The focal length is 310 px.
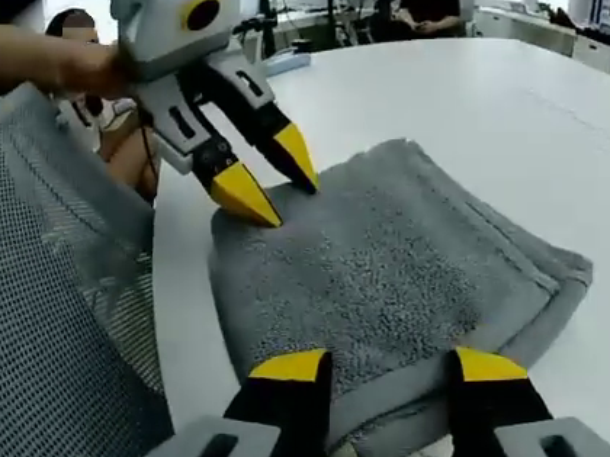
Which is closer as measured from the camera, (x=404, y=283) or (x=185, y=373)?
(x=404, y=283)

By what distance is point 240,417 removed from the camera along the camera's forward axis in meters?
0.071

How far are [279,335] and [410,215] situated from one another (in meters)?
0.101

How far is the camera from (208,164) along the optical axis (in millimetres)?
173

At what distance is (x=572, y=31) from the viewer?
1.602m

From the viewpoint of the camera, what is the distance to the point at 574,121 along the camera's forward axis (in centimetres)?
29.4

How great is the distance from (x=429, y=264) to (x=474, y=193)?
0.390ft

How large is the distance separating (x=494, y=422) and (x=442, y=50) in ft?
2.690

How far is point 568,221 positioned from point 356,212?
0.572ft

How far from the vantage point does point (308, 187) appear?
0.688 feet

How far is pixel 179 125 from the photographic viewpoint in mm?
173

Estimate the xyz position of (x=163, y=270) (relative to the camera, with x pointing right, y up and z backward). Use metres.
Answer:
(-0.117, -0.034, -0.229)

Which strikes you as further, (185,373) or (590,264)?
(185,373)

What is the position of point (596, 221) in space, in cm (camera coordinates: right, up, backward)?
(23.6, 0.3, -16.8)

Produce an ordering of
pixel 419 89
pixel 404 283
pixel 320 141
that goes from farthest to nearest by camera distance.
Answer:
pixel 419 89 > pixel 320 141 > pixel 404 283

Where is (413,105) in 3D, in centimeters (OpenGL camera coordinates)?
(13.9, 16.6, -36.7)

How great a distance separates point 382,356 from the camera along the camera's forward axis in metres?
0.117

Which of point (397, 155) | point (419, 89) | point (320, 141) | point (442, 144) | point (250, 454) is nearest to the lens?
point (250, 454)

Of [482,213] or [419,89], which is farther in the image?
[419,89]

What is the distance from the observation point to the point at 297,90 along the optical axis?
0.476m

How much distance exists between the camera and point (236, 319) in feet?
0.504

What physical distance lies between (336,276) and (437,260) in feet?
0.173

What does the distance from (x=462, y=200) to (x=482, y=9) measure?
363.1 cm
